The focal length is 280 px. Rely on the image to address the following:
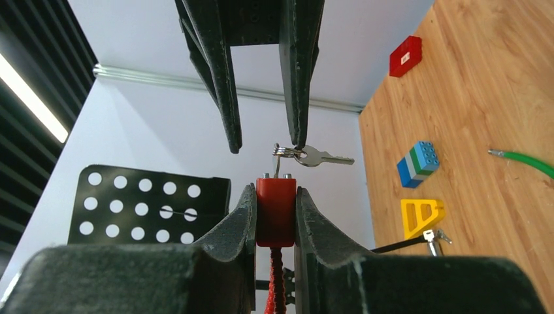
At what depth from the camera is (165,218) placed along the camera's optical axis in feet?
1.64

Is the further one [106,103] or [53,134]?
[53,134]

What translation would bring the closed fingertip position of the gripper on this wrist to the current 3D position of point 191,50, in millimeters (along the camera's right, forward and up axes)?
(-51, 14, 81)

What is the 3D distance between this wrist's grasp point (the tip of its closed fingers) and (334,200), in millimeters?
767

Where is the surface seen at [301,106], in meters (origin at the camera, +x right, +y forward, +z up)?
(0.009, 0.131, 0.025)

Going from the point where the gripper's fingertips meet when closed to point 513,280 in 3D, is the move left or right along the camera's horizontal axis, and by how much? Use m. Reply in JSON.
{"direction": "right", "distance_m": 0.029}

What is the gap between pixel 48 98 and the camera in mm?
2332

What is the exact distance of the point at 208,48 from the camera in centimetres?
12.0

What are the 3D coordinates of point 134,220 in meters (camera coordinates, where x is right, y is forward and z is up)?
(-0.260, 0.492, -0.107)

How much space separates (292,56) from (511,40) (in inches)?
20.23

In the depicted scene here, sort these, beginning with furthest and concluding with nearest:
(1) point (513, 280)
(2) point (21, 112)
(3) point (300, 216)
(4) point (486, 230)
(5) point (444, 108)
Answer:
(2) point (21, 112) > (5) point (444, 108) > (4) point (486, 230) > (3) point (300, 216) > (1) point (513, 280)

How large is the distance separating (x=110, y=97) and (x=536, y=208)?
1.11 m

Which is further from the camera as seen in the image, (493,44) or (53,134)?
(53,134)

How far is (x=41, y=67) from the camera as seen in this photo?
87.06 inches

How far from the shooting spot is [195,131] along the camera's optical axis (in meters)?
0.93

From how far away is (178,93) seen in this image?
38.84 inches

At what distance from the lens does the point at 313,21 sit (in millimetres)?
122

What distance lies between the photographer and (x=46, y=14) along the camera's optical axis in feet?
7.23

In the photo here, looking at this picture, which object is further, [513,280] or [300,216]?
[300,216]

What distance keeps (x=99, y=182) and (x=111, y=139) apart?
43.7 centimetres

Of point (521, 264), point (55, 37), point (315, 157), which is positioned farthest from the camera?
point (55, 37)

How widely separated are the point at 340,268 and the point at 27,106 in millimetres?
2888

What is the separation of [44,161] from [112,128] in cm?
211.3

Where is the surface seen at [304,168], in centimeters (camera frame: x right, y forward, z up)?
(7.3, 92.7, -2.8)

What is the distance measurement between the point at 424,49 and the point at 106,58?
0.97 m

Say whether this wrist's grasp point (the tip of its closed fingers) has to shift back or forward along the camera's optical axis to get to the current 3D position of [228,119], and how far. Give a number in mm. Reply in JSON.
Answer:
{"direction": "back", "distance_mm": 22}

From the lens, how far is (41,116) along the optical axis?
2.28 metres
